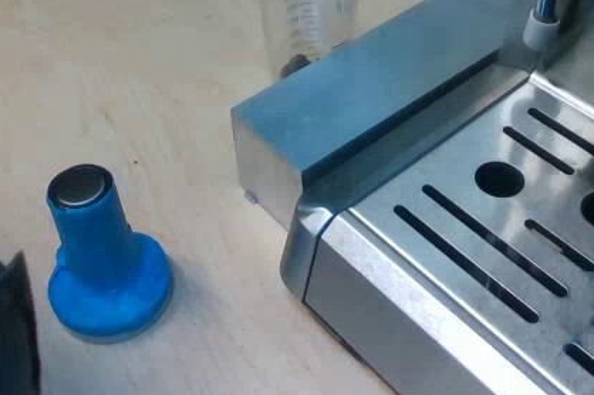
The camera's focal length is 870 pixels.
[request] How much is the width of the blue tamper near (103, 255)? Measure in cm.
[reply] I'd estimate 4 cm.
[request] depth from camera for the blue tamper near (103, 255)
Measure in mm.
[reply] That's 339 mm.
